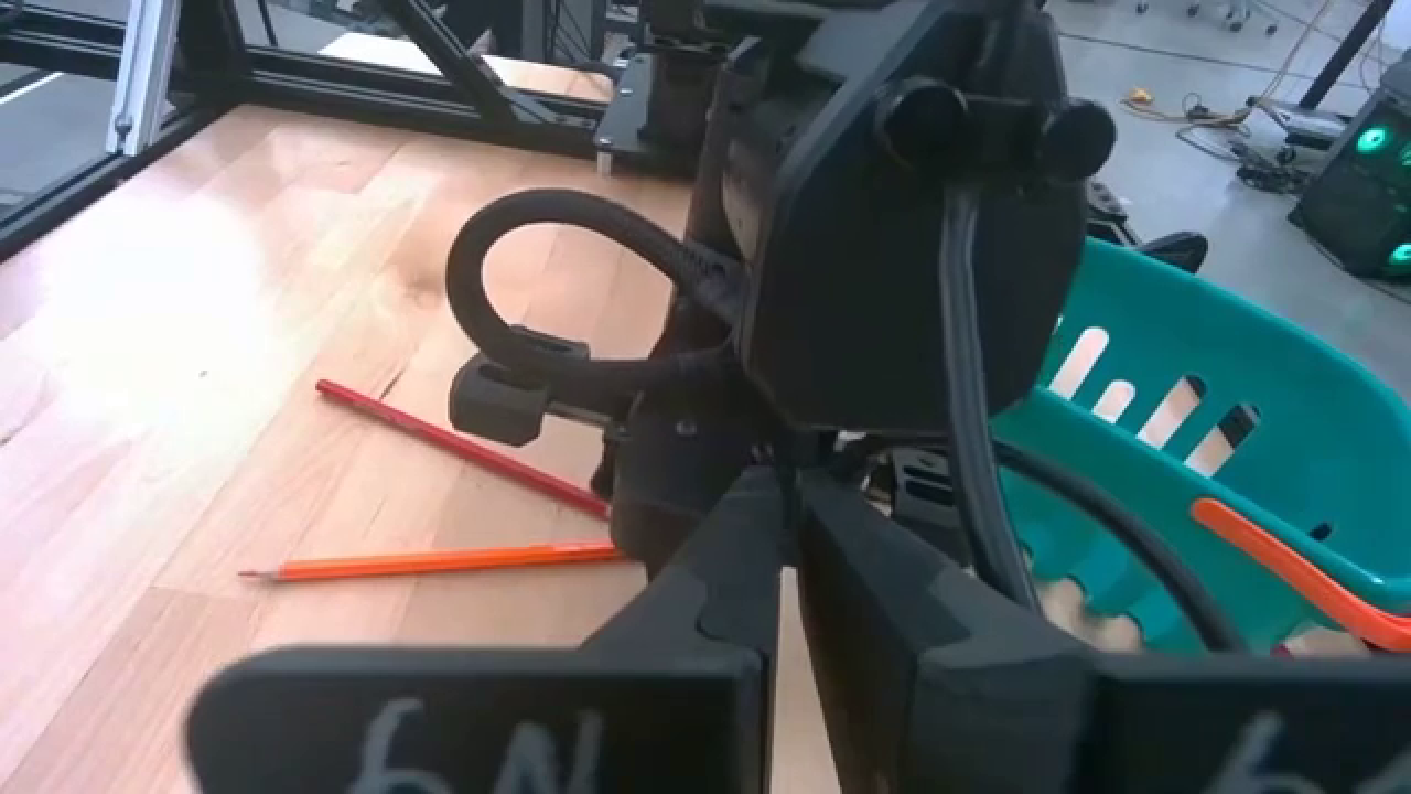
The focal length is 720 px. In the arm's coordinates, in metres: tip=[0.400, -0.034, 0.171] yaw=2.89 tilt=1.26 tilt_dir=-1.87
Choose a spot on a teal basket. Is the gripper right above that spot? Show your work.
Teal basket: pixel (1310, 477)
Spot straight below the gripper: below the image
Gap right in the image ≈ 0.305 m
Gap up in the image ≈ 0.172 m
Image right, in the arm's axes = (cos(yaw), sin(yaw)) = (cos(2.89), sin(2.89)) = (-0.969, 0.249)
Image up, in the arm's axes = (-sin(yaw), cos(yaw)) = (-0.249, -0.969)
Move = gap right * image right + gap up * image up = 0.305 * (-0.969, 0.249) + 0.172 * (-0.249, -0.969) = (-0.338, -0.091) m
New position = tip + move = (0.400, -0.034) + (-0.338, -0.091) = (0.062, -0.125) m
Distance to move = sqrt((-0.338)^2 + (-0.091)^2) = 0.350 m
Lined up (within 0.02 m)? 0.350 >= 0.02, so no
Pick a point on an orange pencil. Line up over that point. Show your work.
Orange pencil: pixel (508, 554)
Spot straight below the gripper: below the image
Gap right in the image ≈ -0.066 m
Gap up in the image ≈ 0.118 m
Image right, in the arm's axes = (cos(yaw), sin(yaw)) = (cos(2.89), sin(2.89)) = (-0.969, 0.249)
Image up, in the arm's axes = (-sin(yaw), cos(yaw)) = (-0.249, -0.969)
Move = gap right * image right + gap up * image up = -0.066 * (-0.969, 0.249) + 0.118 * (-0.249, -0.969) = (0.035, -0.131) m
New position = tip + move = (0.400, -0.034) + (0.035, -0.131) = (0.435, -0.165) m
Distance to move = sqrt(0.035^2 + (-0.131)^2) = 0.136 m
Lined up to begin with (within 0.02 m)? 0.136 >= 0.02, so no
